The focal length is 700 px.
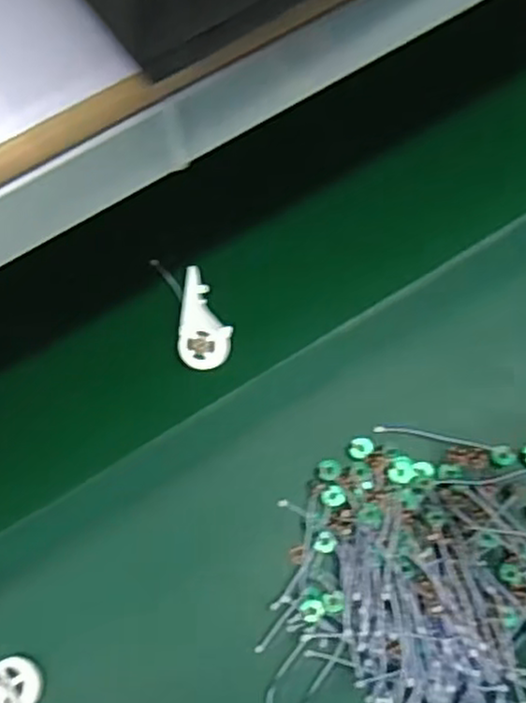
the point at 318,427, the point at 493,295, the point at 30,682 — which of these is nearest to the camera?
the point at 30,682

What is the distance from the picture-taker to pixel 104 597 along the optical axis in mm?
587

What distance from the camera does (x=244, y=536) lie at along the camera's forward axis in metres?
0.607

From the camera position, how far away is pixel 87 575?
59.0 centimetres

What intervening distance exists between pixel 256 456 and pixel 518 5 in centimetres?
56.4

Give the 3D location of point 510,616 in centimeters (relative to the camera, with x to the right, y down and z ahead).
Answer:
(19.5, 21.5, 60.0)

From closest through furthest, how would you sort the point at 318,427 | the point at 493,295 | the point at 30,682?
1. the point at 30,682
2. the point at 318,427
3. the point at 493,295

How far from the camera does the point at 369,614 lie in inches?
22.80

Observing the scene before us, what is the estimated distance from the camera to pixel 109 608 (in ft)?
1.922

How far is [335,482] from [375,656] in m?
0.143

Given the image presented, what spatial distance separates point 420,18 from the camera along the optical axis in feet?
1.006

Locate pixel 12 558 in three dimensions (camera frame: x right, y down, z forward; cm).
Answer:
(-22.2, 18.3, 59.0)

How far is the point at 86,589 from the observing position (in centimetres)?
58.8

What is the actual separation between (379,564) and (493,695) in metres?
0.124

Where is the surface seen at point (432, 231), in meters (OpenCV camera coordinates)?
(0.196, -0.142, 0.878)

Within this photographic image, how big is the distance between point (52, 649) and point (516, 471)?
0.431m

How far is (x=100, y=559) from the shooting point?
0.594 m

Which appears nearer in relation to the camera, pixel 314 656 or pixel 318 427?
pixel 314 656

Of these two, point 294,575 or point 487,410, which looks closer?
point 294,575

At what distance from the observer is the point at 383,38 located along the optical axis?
0.302 metres

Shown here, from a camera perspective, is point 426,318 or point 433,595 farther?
point 426,318

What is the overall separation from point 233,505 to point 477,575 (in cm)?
20.5

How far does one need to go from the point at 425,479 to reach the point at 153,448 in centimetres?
23.9
